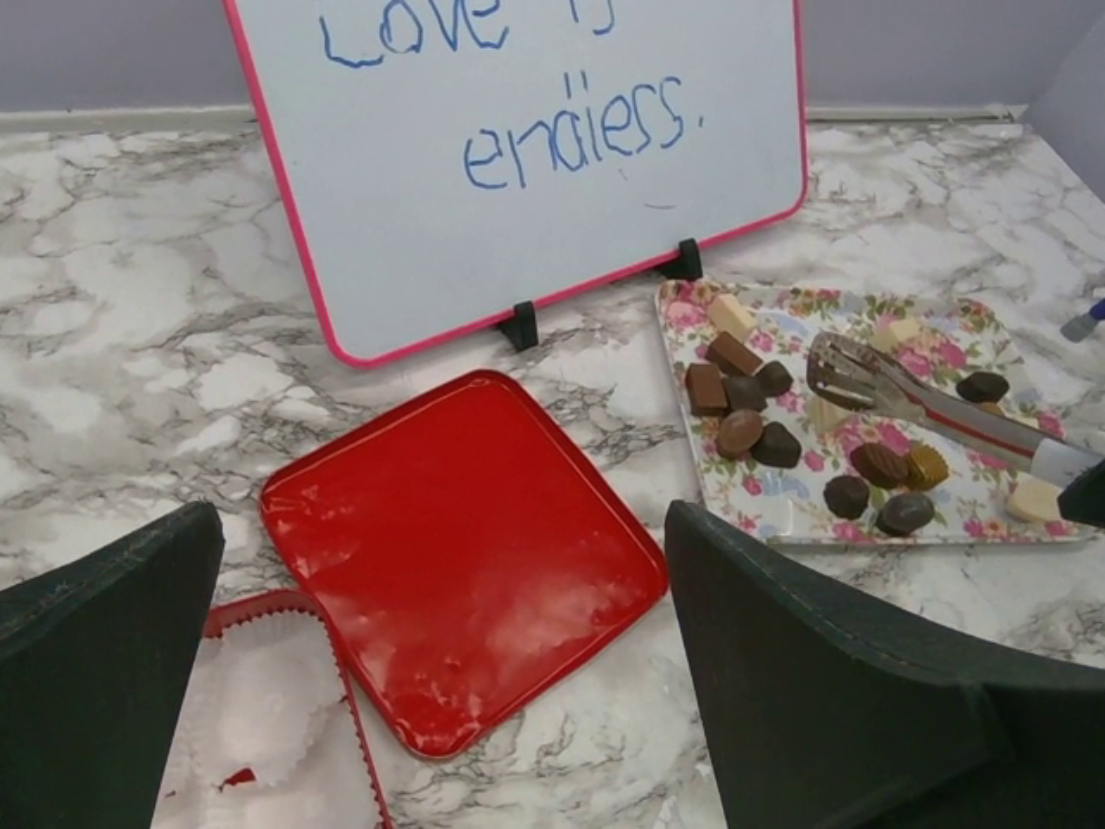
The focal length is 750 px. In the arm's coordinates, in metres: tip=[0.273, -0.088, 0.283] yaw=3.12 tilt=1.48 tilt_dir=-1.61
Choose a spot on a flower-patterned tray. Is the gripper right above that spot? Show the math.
Flower-patterned tray: at (767, 499)
Where the gripper would land: (377, 772)
Gap right in the picture ≈ 0.240 m
Gap up in the picture ≈ 0.165 m
Picture right, in the arm's axes = (cos(yaw), sin(yaw)) = (cos(3.12), sin(3.12)) = (-1.000, 0.022)
Picture up, in the arm's axes = (-sin(yaw), cos(yaw)) = (-0.022, -1.000)
Move = gap right × picture right + gap up × picture up = 0.240 × (-1.000, 0.022) + 0.165 × (-0.022, -1.000) = (-0.244, -0.160) m
New position = tip + move = (0.273, -0.088) + (-0.244, -0.160) = (0.029, -0.248) m
Distance to move = √((-0.244)² + (-0.160)²) = 0.292 m
Lined up (within 0.02 m)? 0.292 ≥ 0.02, so no
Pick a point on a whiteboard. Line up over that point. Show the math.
Whiteboard: at (513, 139)
Where the gripper would land: (377, 772)
Gap right in the picture ≈ 0.058 m
Gap up in the picture ≈ 0.352 m
Picture right, in the arm's axes = (cos(yaw), sin(yaw)) = (cos(3.12), sin(3.12)) = (-1.000, 0.022)
Picture up, in the arm's axes = (-sin(yaw), cos(yaw)) = (-0.022, -1.000)
Move = gap right × picture right + gap up × picture up = 0.058 × (-1.000, 0.022) + 0.352 × (-0.022, -1.000) = (-0.066, -0.351) m
New position = tip + move = (0.273, -0.088) + (-0.066, -0.351) = (0.207, -0.439) m
Distance to move = √((-0.066)² + (-0.351)²) = 0.357 m
Lined up already (within 0.02 m)? 0.357 ≥ 0.02, so no
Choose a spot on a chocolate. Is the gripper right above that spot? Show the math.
Chocolate: at (903, 517)
Where the gripper would land: (377, 772)
Gap right in the picture ≈ 0.320 m
Gap up in the picture ≈ 0.148 m
Picture right, in the arm's axes = (cos(yaw), sin(yaw)) = (cos(3.12), sin(3.12)) = (-1.000, 0.022)
Picture up, in the arm's axes = (-sin(yaw), cos(yaw)) = (-0.022, -1.000)
Move = gap right × picture right + gap up × picture up = 0.320 × (-1.000, 0.022) + 0.148 × (-0.022, -1.000) = (-0.323, -0.141) m
New position = tip + move = (0.273, -0.088) + (-0.323, -0.141) = (-0.050, -0.229) m
Distance to move = √((-0.323)² + (-0.141)²) = 0.352 m
Lined up (within 0.02 m)? 0.352 ≥ 0.02, so no
